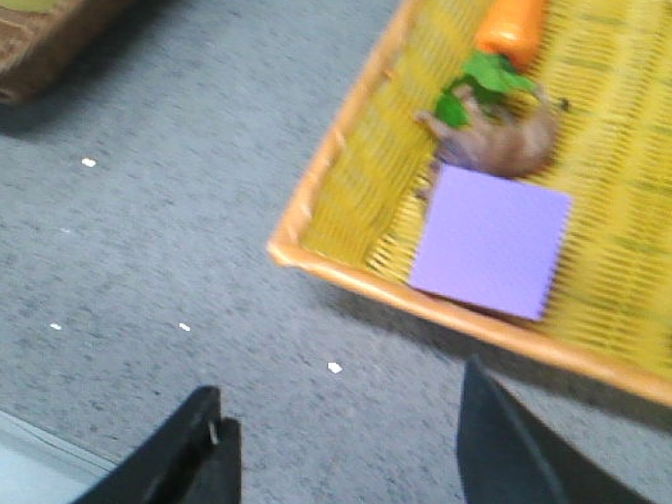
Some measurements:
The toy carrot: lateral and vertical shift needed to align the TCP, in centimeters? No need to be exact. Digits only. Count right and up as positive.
12, 7
